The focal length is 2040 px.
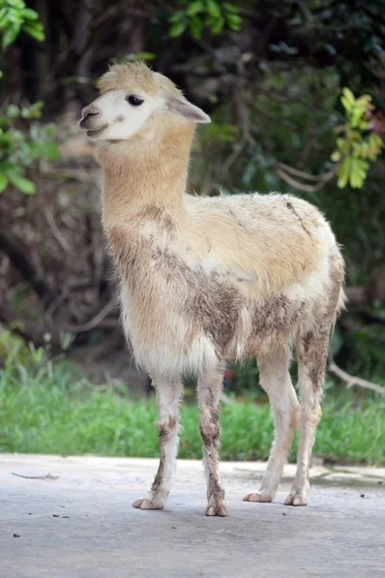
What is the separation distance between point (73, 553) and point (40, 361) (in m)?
10.2

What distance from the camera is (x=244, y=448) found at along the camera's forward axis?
1415cm

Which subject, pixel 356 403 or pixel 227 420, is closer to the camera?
pixel 227 420

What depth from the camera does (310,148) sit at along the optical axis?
2058 cm

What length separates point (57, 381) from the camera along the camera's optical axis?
54.4 feet

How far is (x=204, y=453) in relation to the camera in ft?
29.7

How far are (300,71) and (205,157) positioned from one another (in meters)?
1.32

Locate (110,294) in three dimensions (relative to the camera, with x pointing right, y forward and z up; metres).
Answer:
(-0.81, 20.37, -0.06)

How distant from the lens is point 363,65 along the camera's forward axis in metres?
15.6

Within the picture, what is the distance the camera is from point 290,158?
20.6 m

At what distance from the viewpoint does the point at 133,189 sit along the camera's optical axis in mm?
9070

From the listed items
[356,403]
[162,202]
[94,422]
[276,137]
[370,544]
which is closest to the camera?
[370,544]

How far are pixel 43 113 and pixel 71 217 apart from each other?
2.14 m

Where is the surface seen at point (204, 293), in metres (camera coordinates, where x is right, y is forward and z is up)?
(0.05, 9.07, -0.02)

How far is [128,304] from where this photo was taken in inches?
365

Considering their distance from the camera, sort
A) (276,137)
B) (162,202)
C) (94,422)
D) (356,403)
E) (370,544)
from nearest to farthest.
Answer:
(370,544)
(162,202)
(94,422)
(356,403)
(276,137)

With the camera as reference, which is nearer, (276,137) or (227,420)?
(227,420)

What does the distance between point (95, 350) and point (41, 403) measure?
516 cm

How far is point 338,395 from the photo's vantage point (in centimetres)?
1883

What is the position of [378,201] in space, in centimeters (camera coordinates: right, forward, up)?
(201, 2209, 94)

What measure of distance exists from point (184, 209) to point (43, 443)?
15.5 feet

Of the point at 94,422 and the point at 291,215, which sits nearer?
the point at 291,215

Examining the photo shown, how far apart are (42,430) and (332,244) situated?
4.13 metres
